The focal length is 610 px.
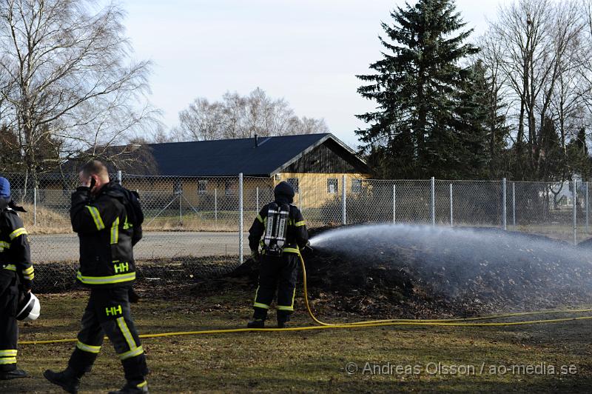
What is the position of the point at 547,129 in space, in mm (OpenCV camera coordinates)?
(14082, -3743, 33906)

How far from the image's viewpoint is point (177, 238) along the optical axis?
19812mm

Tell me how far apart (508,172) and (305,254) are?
25349 millimetres

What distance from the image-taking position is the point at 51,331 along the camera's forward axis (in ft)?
23.5

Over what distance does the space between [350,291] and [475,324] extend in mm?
1965

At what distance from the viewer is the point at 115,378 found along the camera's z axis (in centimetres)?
523

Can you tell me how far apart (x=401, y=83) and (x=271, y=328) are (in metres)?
25.4

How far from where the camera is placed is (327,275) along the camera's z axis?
9430 mm

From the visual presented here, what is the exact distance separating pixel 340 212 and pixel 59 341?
525 inches

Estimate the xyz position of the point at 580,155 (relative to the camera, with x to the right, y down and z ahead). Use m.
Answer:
(16.30, -2.35, 34.75)

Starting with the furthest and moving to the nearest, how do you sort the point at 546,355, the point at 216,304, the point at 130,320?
the point at 216,304 > the point at 546,355 > the point at 130,320

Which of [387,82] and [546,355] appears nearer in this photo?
[546,355]

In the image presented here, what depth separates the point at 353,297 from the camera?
29.0 feet

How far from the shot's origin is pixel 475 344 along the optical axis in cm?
666

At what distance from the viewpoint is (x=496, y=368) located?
5.62m

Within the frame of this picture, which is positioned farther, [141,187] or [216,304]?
[141,187]

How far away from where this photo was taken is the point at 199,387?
4.94m

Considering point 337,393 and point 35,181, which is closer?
point 337,393

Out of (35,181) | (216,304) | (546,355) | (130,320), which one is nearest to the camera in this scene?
(130,320)

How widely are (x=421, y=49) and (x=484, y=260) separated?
2281 cm

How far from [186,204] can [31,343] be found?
2721cm

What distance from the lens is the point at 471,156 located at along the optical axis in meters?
31.2

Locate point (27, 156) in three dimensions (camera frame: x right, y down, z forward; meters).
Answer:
(-12.28, -1.85, 27.77)
